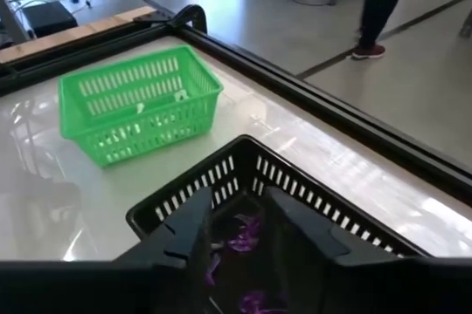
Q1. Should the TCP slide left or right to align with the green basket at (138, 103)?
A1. Left, I think.

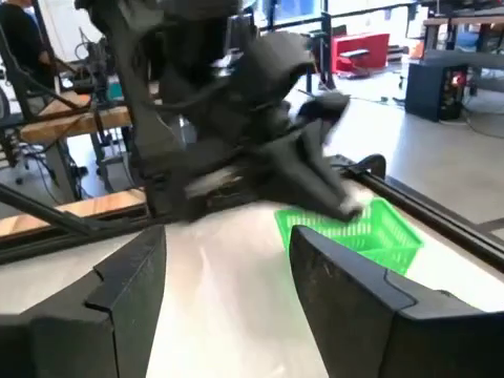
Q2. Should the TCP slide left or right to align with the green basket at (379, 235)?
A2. Right, I think.

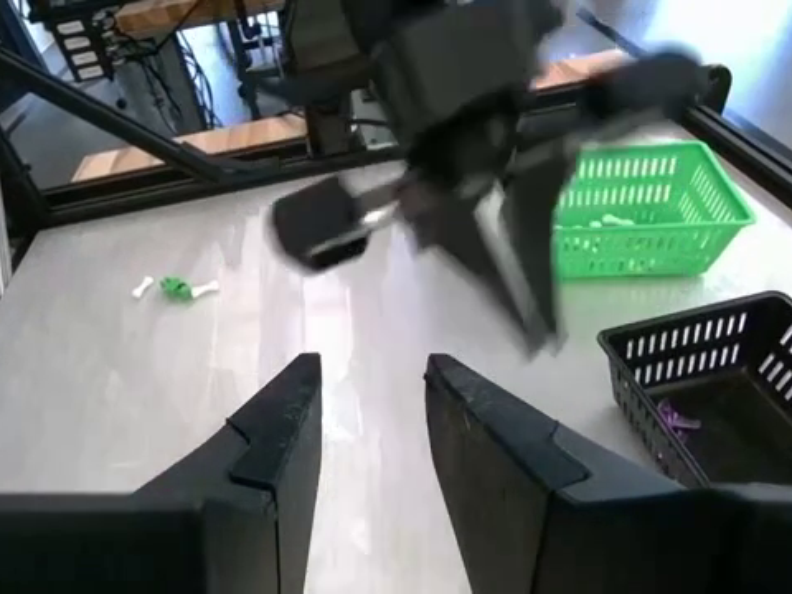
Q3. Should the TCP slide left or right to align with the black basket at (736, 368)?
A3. Right, I think.

